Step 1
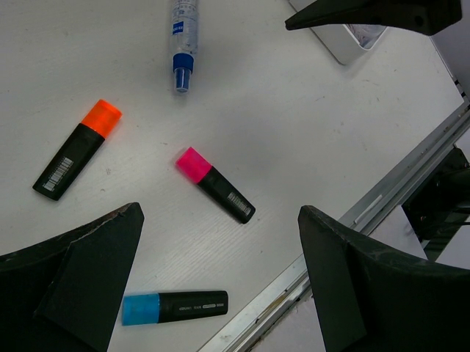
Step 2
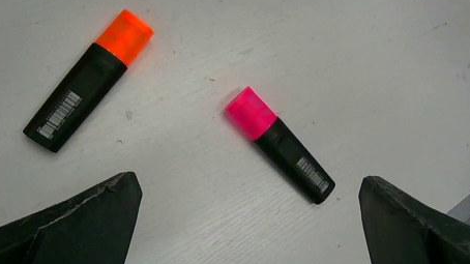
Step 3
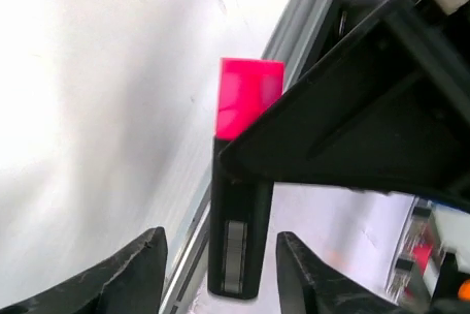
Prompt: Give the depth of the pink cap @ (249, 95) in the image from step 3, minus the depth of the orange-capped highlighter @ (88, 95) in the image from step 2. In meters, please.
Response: -0.106 m

